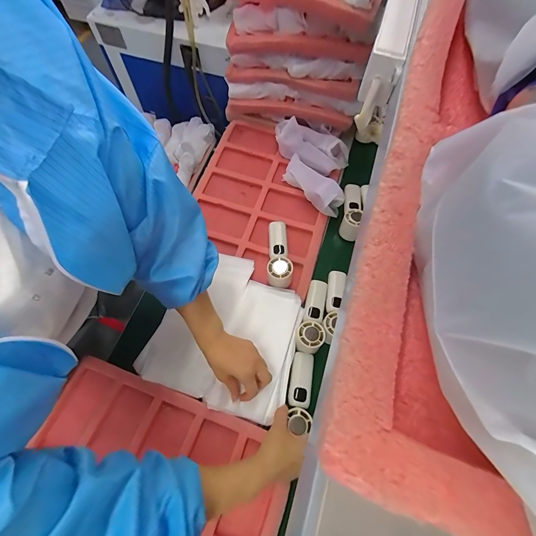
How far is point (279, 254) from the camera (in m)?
0.60
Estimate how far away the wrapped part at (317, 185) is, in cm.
69.6
